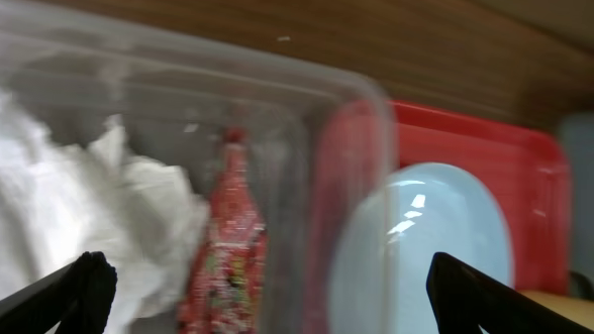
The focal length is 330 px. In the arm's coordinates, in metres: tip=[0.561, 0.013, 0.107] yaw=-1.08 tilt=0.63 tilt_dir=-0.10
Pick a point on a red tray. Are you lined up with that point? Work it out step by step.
Red tray: at (507, 153)
Spot straight below the gripper: (208, 223)
Error right in the picture ≈ 0.291 m
Error up in the picture ≈ 0.048 m
Picture right, in the arm's axes = (cos(yaw), sin(yaw)) = (cos(-1.08), sin(-1.08)) = (0.471, -0.882)
Picture up, in the arm's axes = (-sin(yaw), cos(yaw)) = (0.882, 0.471)
Move = error right × picture right + error up × picture up = 0.291 × (0.471, -0.882) + 0.048 × (0.882, 0.471) = (0.179, -0.234) m
New position = tip + move = (0.561, 0.013) + (0.179, -0.234) = (0.740, -0.221) m
Distance to move = √(0.179² + (-0.234)²) = 0.295 m
Lined up (within 0.02 m)? 0.295 ≥ 0.02, so no
